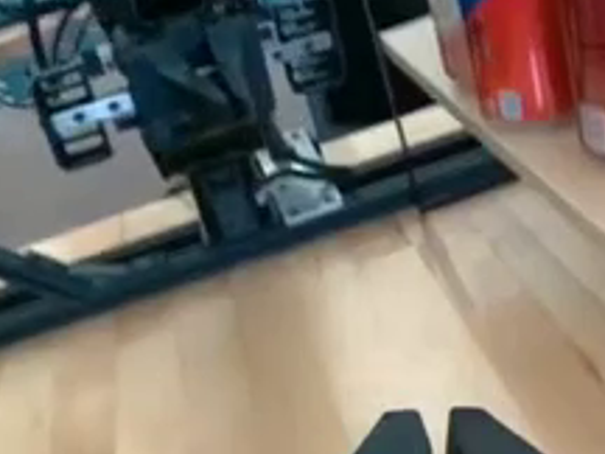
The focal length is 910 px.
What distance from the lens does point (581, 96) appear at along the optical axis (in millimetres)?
381

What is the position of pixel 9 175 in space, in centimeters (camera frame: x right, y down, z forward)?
(-66.3, -11.3, 211.6)

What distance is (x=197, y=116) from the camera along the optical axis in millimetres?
524

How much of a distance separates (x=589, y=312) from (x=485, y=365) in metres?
0.076

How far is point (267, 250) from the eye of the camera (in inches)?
29.35

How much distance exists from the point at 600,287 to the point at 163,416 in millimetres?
294

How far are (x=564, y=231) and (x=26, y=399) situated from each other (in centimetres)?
40.7

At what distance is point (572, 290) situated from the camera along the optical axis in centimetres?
57.8

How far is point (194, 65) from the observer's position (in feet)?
1.719

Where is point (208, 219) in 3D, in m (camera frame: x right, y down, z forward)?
(-0.074, -0.004, 0.739)

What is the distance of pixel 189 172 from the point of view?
2.359 feet

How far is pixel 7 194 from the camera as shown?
2.131 meters

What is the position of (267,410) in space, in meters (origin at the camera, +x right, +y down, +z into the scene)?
(-0.021, 0.115, 0.561)

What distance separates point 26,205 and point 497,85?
184.9cm

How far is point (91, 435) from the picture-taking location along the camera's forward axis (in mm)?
594

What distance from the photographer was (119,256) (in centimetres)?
78.5

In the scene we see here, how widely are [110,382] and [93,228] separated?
0.294 metres

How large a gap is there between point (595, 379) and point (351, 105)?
2648 mm
